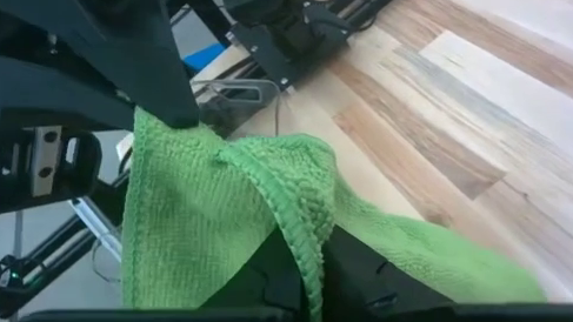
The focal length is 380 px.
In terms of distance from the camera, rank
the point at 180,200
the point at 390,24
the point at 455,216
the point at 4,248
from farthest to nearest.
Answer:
1. the point at 4,248
2. the point at 390,24
3. the point at 455,216
4. the point at 180,200

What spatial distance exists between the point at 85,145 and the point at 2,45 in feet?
0.241

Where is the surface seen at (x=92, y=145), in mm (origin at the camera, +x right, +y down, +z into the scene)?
(-104, -9, 197)

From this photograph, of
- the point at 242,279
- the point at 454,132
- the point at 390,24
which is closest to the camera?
the point at 242,279

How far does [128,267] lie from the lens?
0.379ft

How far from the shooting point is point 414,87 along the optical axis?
0.454 m

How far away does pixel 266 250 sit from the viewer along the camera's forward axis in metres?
0.080

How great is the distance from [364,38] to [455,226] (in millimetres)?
292

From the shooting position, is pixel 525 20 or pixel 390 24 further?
pixel 390 24

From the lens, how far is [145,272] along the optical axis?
115 millimetres

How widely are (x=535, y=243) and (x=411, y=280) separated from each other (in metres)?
0.317

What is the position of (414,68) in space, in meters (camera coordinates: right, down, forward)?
(0.154, -0.111, 0.467)

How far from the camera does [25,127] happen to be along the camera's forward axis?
5.93 inches

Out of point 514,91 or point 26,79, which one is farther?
point 514,91

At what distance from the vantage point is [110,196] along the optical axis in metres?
0.540

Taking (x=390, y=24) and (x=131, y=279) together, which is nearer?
(x=131, y=279)

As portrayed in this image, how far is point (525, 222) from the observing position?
1.095 ft

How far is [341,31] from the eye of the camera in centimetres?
52.2

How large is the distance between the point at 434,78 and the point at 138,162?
410 millimetres

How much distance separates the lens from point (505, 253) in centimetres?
32.9

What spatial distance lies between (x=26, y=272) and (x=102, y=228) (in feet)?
0.703

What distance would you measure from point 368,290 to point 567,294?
12.47 inches

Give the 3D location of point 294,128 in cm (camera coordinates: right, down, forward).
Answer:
(1.0, -4.3, 50.8)
